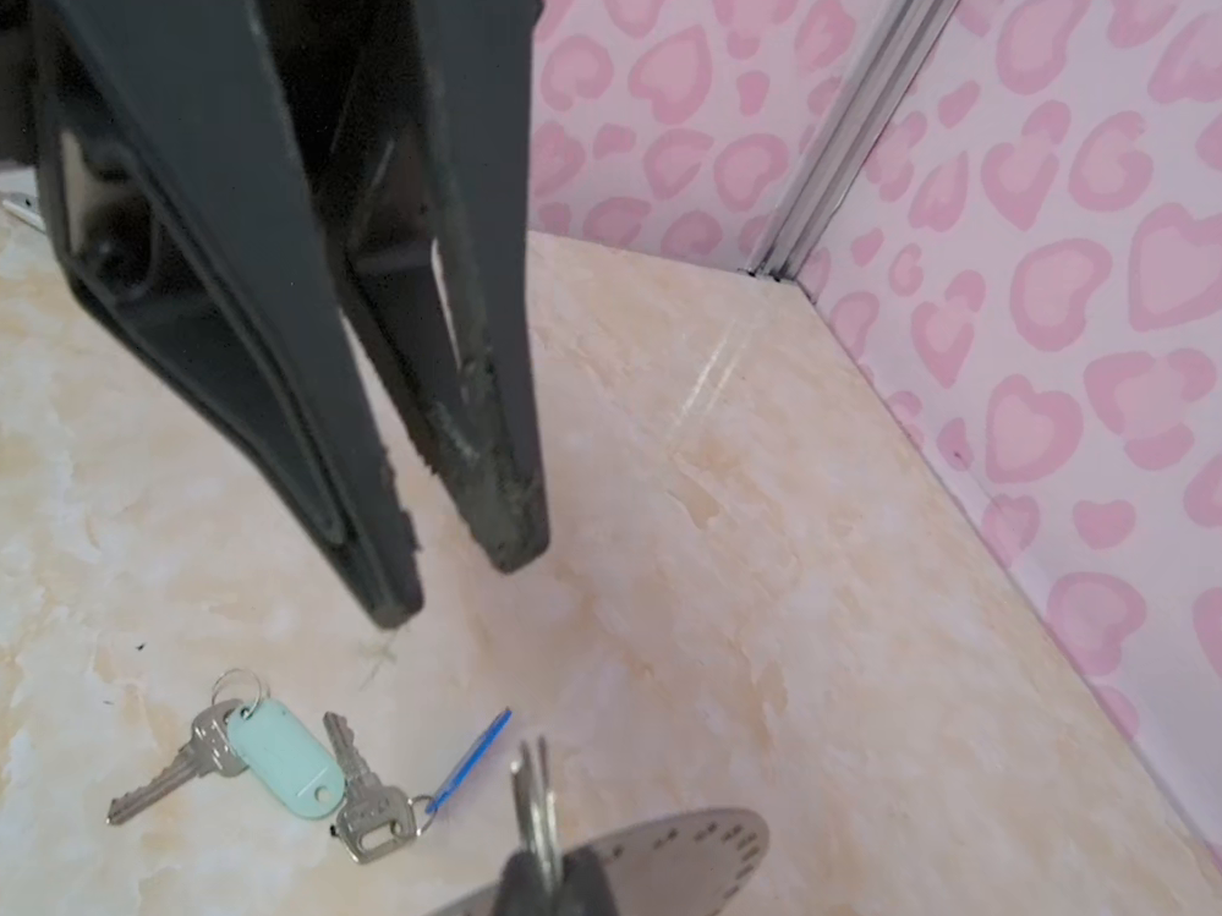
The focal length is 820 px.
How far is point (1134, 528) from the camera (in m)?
0.501
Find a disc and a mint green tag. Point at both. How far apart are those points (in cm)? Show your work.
Disc: at (696, 842), depth ≈ 14.8 cm
Mint green tag: at (289, 760), depth ≈ 29.2 cm
Difference in the image plane ≈ 12.5 cm
Depth difference = 29.2 − 14.8 = 14.4 cm
Straight-line distance = √(difference in the image plane² + depth difference²) = √(12.5² + 14.4²) = 19.1 cm
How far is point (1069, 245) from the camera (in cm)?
55.6
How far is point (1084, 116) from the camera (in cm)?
55.3
